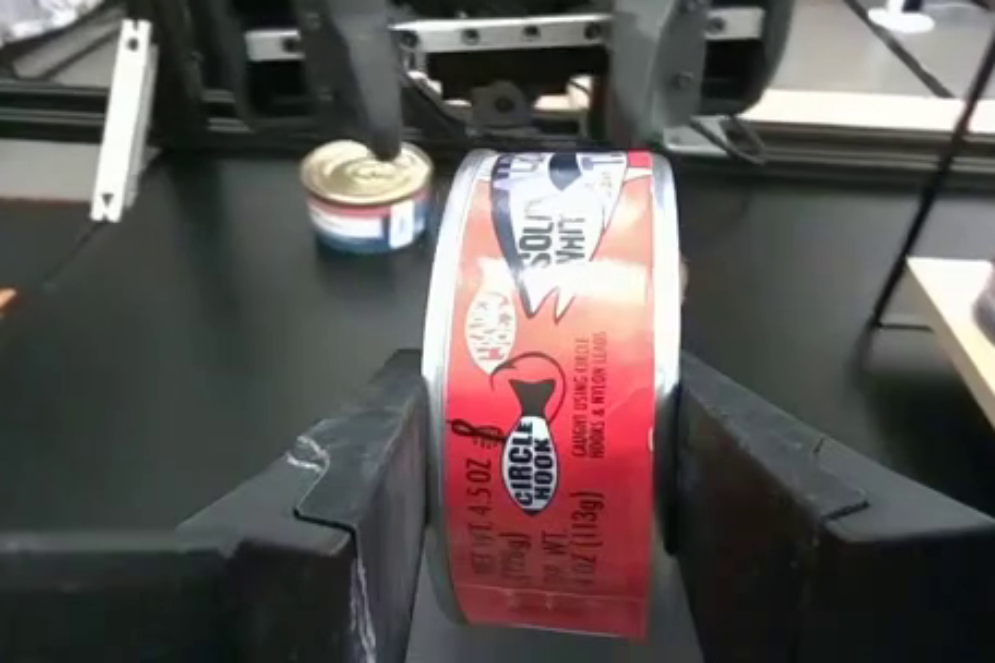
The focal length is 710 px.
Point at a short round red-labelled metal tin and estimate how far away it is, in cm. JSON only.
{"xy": [548, 365], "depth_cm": 9.2}
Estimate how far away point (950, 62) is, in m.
2.817
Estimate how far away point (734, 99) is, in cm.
24.5
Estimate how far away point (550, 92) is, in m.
0.252
